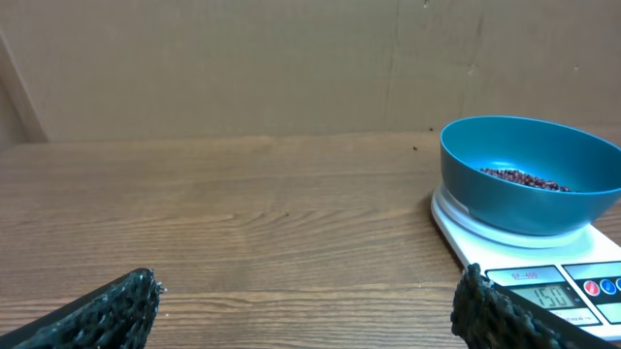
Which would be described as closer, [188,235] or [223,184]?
[188,235]

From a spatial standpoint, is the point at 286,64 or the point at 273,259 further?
the point at 286,64

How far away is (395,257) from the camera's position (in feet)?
1.082

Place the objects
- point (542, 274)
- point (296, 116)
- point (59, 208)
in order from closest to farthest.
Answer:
point (542, 274), point (59, 208), point (296, 116)

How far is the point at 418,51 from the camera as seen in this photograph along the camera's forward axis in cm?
55.0

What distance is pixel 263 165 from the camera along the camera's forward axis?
1.681ft

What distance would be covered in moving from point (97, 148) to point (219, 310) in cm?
47.6

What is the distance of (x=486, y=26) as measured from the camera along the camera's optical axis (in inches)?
20.92

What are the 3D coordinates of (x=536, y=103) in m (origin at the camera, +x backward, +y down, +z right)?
(-0.600, -0.139, 0.431)

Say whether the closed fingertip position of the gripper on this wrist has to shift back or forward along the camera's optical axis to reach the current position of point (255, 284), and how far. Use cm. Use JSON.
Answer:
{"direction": "forward", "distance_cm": 20.8}

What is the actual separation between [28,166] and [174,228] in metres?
0.359

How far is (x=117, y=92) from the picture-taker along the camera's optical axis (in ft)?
1.868

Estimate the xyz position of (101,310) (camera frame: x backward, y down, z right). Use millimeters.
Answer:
(-72, 31, -48)

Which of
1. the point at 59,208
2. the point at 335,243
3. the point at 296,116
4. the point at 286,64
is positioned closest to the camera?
the point at 335,243

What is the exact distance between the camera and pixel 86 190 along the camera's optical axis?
0.458 metres

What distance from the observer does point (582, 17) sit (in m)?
0.528

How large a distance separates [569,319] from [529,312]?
0.822 ft

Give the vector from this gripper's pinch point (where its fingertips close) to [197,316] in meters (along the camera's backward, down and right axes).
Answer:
(-0.179, 0.090, -0.099)

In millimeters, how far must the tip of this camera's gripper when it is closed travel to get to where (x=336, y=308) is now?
203

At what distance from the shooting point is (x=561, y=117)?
2.021 feet

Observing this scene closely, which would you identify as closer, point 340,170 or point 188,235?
point 188,235

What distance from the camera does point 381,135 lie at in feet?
1.973

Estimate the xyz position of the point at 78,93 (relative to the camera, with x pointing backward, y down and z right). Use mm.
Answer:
(-568, -150, -426)

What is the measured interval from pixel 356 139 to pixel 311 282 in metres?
0.345

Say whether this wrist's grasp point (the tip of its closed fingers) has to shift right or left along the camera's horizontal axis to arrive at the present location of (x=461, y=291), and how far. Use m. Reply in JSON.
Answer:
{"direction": "right", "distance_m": 0.048}

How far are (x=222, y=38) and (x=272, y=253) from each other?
38.5 centimetres

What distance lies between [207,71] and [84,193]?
10.83 inches
